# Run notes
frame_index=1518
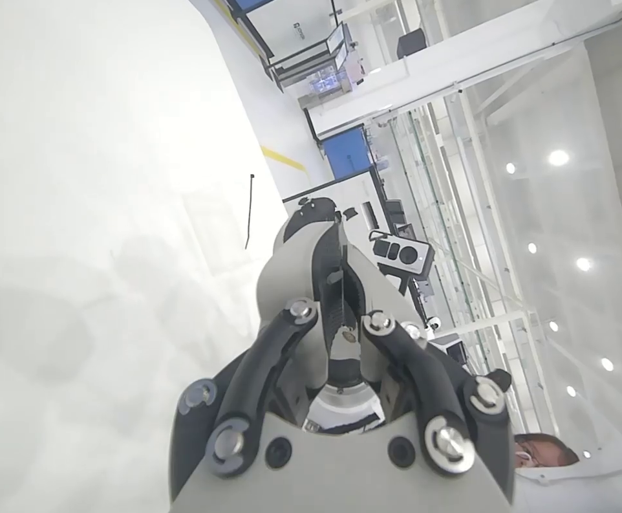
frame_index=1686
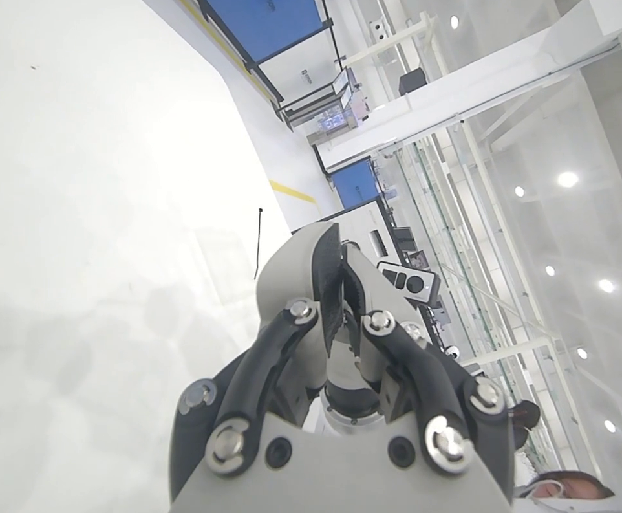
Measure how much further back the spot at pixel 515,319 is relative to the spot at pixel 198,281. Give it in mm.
4290
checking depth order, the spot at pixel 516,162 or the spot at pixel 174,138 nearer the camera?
spot at pixel 174,138
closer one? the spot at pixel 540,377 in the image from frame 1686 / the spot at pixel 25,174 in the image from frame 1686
spot at pixel 25,174 in the image from frame 1686
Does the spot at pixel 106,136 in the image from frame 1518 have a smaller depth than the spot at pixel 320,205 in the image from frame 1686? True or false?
true
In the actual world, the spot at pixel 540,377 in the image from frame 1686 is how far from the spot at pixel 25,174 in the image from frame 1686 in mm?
6168
